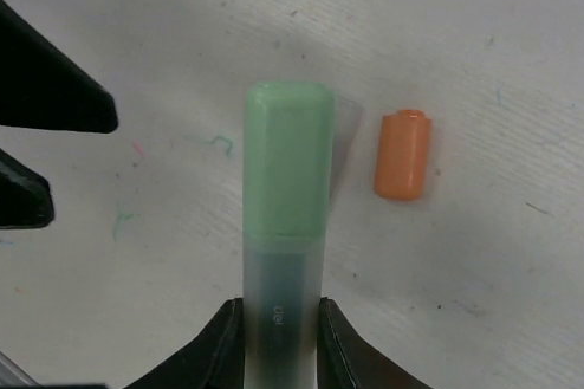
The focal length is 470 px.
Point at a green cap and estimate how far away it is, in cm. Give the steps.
Location: (290, 114)
Edges: (284, 238), (291, 83)
Apparent size = sqrt((291 - 284)^2 + (238 - 83)^2) = 155 px
Physical size: about 4.0 cm
Distance from the camera = focal length * physical size / apparent size = 470 * 4.0 / 155 = 12.1 cm
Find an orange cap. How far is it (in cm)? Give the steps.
Location: (406, 129)
Edges: (397, 199), (408, 110)
Apparent size = sqrt((408 - 397)^2 + (199 - 110)^2) = 90 px
Physical size: about 4.2 cm
Distance from the camera = focal length * physical size / apparent size = 470 * 4.2 / 90 = 21.9 cm
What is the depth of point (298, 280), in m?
0.131
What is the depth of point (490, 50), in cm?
21.8
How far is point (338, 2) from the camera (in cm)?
24.1
